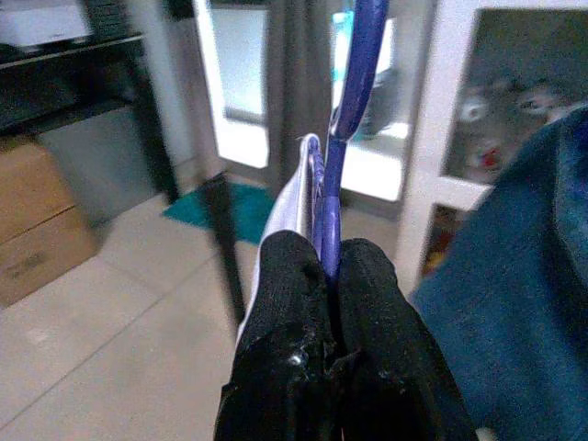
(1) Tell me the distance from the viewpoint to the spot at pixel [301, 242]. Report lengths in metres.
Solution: 0.082
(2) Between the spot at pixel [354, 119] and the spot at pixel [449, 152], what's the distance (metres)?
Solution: 0.709
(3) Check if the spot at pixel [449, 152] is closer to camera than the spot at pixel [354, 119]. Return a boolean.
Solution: false
